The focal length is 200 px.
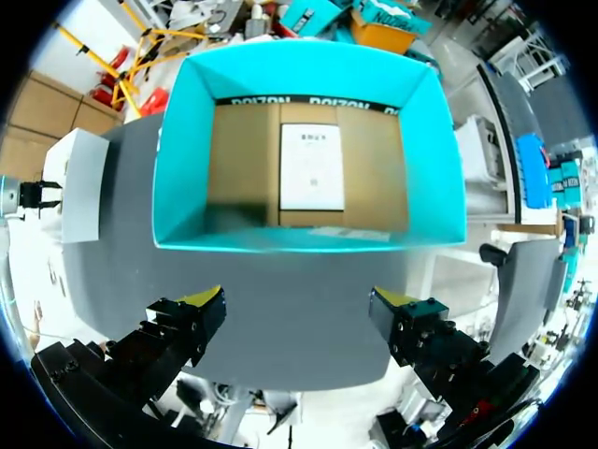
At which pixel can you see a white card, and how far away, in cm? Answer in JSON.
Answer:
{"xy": [310, 167], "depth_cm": 34.5}

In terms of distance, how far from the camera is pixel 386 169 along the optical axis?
1.131ft

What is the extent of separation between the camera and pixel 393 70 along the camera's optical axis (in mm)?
225

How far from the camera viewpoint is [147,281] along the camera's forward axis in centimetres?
34.6

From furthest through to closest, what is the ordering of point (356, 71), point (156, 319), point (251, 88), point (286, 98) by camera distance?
point (286, 98)
point (251, 88)
point (356, 71)
point (156, 319)

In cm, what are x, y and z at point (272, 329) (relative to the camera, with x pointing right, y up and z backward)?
(-5.4, -21.3, -34.9)

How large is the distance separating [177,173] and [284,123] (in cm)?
21.5

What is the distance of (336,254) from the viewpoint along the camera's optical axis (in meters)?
0.348

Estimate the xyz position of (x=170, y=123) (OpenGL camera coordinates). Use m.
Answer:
(-0.175, 0.134, -0.202)

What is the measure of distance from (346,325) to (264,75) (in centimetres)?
48.4

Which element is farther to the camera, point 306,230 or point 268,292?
point 268,292

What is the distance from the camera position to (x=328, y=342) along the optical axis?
0.351 metres

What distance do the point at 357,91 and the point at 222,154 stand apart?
27.8 cm

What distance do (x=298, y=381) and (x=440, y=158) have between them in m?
0.533

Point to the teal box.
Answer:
(308,238)

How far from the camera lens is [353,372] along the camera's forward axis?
35.4cm

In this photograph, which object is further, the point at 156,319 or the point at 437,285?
the point at 437,285

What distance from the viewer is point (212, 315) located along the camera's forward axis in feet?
0.310

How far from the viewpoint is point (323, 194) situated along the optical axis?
34.6 cm
